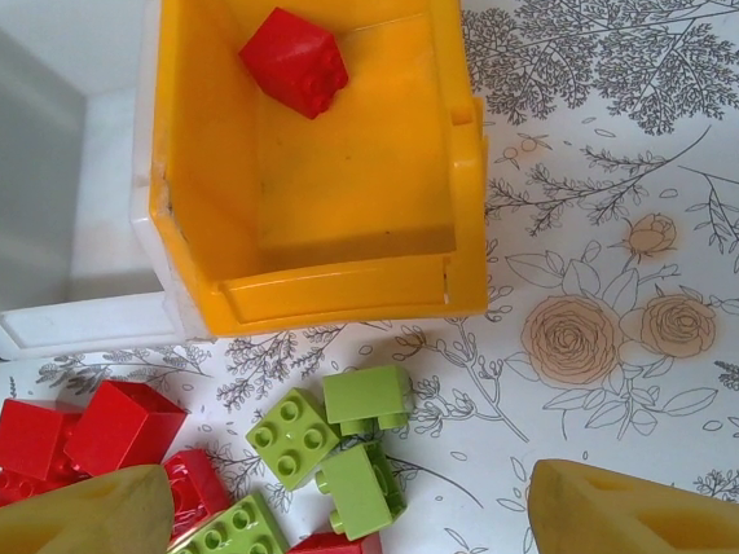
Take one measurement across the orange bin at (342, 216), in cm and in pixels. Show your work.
True size: about 12.4 cm
Opposite edges: (153, 159), (485, 159)
Apparent size = 485 - 153 = 332 px
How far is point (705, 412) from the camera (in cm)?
19.5
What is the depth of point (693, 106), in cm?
22.2
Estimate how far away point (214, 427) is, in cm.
24.9
